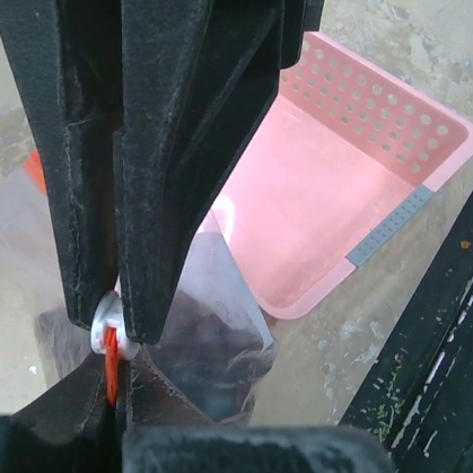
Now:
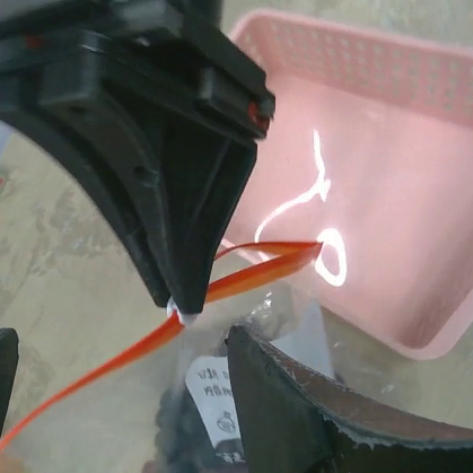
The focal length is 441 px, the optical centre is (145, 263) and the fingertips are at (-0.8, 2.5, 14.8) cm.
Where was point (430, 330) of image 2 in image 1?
[295, 295]
